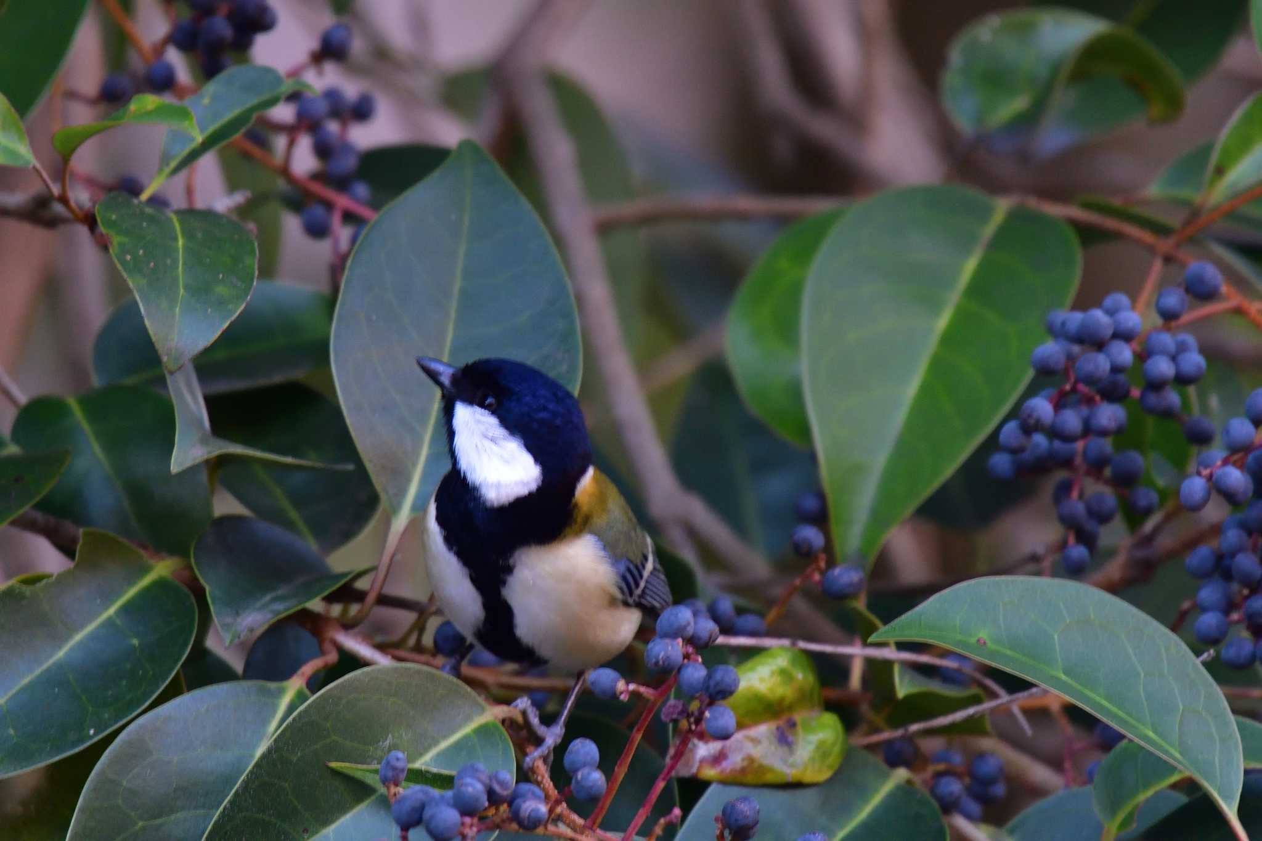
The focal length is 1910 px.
Can I get the width of the small bird in inches? A rough figure will do. Just the number. 2
To grasp the green leaf seen at (x=442, y=309), what opening width is needed in inches? A rough figure will do. Just the number. 2
What is the depth value of the small bird in inches? A rough figure will do. Just the number. 16
Compute the depth of the cluster of blue berries seen at (x=1103, y=408) in camera coordinates. Give it in inches. A rough figure will do. Just the number. 16
Quick check: width of the cluster of blue berries seen at (x=1103, y=408) in inches? A rough figure will do. Just the number. 2
depth from camera for the green leaf seen at (x=442, y=309)
Give it in inches. A rough figure will do. Just the number. 16
